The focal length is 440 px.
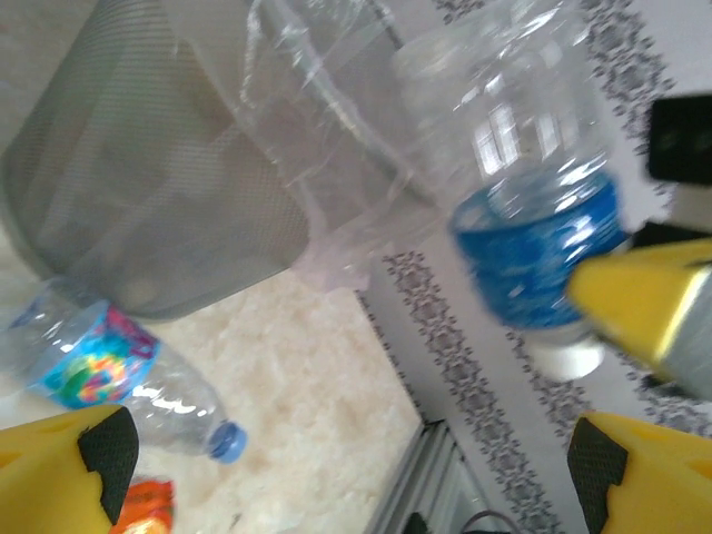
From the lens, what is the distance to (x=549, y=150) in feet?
0.489

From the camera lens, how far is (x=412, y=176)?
0.720 ft

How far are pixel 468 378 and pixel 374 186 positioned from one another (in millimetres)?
610

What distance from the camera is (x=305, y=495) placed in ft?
1.484

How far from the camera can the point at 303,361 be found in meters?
0.542

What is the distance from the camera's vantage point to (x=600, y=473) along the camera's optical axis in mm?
84

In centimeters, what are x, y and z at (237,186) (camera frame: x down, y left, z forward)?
(-4.7, 6.2, 24.5)

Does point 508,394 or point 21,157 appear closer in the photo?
point 21,157

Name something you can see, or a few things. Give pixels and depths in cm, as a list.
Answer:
- bin (146,189): 26.4 cm

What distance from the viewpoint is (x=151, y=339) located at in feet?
1.017

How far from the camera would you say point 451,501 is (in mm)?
685

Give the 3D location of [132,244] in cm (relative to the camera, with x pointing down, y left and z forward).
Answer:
(-1.8, 14.6, 29.4)

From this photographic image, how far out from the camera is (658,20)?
54.3 centimetres

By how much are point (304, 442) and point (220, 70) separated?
0.403 meters

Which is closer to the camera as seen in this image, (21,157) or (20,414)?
(20,414)

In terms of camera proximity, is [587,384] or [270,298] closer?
[270,298]

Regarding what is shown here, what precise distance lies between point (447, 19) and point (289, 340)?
1.701ft

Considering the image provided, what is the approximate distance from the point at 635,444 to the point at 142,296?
13.33 inches
